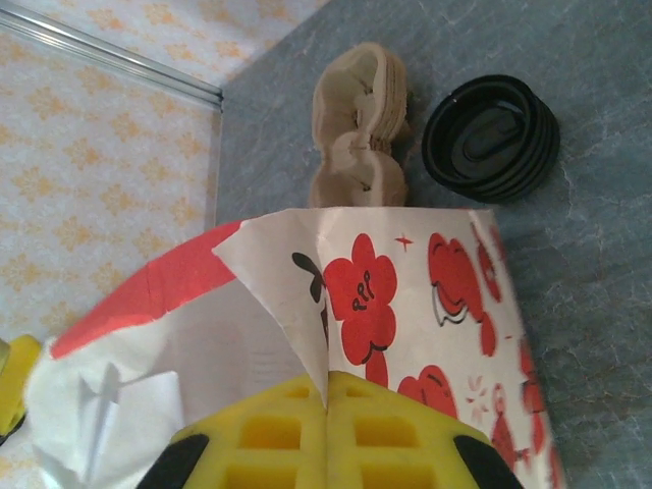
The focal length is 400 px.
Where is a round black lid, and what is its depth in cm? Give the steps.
Pixel: (490, 147)
Edge pixels: (446, 97), (535, 187)
Apparent size = sqrt((535 - 446)^2 + (187 - 97)^2) = 127 px
True size ≈ 9.8 cm
Depth = focal length * true size / apparent size = 400 * 9.8 / 127 = 30.9 cm
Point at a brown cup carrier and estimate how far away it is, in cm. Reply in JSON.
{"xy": [361, 92], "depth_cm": 43.4}
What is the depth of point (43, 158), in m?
0.654
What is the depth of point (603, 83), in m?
0.292
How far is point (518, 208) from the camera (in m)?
0.328
